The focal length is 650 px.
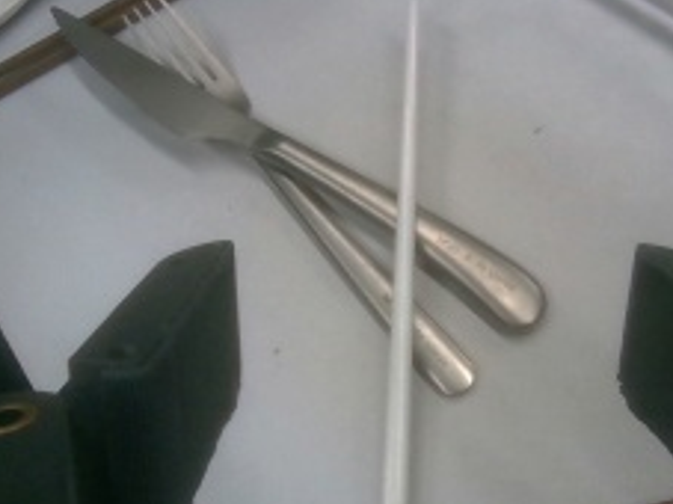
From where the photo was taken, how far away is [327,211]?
223 millimetres

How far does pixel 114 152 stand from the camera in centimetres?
26.1

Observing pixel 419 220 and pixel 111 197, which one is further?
pixel 111 197

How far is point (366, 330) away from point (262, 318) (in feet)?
0.116

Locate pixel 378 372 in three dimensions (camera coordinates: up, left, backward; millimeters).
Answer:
(-37, -13, -197)

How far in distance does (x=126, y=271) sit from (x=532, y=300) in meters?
0.141

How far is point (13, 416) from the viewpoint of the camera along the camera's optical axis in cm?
6.9

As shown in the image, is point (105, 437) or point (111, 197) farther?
point (111, 197)

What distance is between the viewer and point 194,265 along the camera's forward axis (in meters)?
0.093

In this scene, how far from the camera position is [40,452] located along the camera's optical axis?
0.062 m

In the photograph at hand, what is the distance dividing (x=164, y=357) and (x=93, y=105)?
0.232 metres

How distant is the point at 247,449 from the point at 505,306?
89 mm

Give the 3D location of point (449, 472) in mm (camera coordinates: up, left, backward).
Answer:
(-62, -32, -180)

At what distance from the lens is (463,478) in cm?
17.9

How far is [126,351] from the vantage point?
2.81 inches

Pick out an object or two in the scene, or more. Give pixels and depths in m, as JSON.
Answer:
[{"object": "knife", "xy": [235, 120], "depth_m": 0.238}, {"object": "white stick", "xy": [401, 286], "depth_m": 0.203}]

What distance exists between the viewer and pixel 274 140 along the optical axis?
0.756 ft

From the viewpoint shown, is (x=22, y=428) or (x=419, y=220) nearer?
(x=22, y=428)
